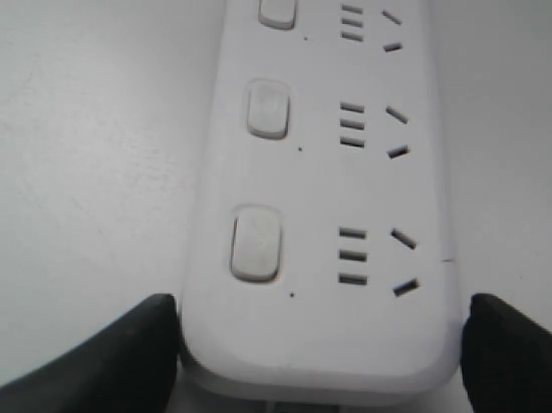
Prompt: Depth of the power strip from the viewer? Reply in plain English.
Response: Depth: 11.5 centimetres.

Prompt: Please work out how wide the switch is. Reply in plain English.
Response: The switch: about 1.1 centimetres.

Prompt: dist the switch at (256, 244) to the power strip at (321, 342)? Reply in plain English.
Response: The distance is about 2.9 centimetres.

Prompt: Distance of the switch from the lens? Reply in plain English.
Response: 12.3 centimetres or so.

